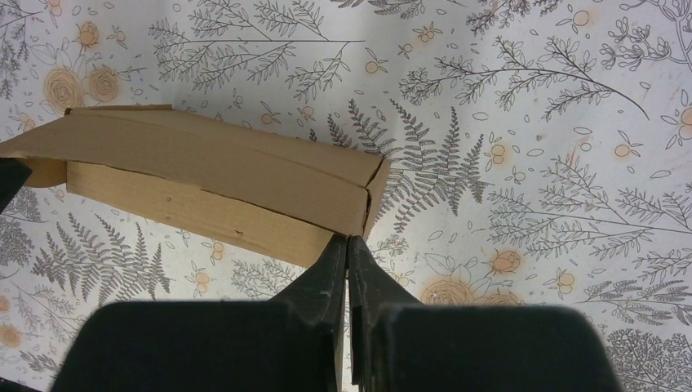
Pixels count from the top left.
camera range to the box at column 265, row 191 (inches)	6.2
the box at column 265, row 191 side relative to gripper (left/right)	left
